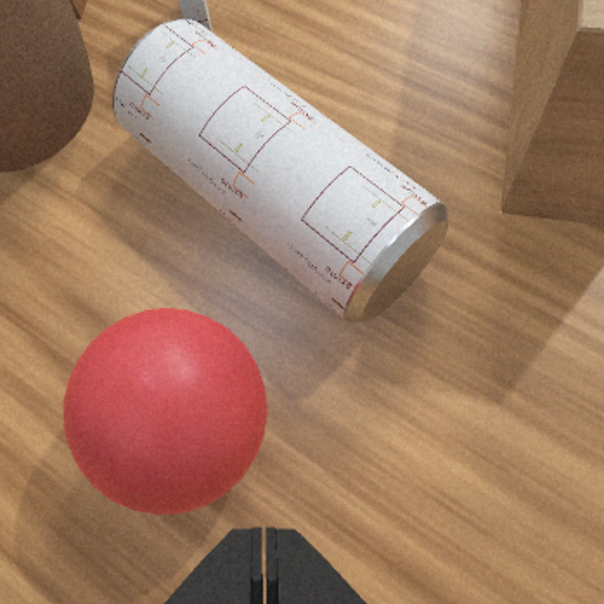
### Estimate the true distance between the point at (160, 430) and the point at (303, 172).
9.8 cm

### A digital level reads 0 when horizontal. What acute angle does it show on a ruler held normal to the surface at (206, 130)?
60 degrees

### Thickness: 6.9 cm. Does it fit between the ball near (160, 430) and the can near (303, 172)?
No

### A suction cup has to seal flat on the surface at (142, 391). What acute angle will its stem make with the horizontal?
84 degrees

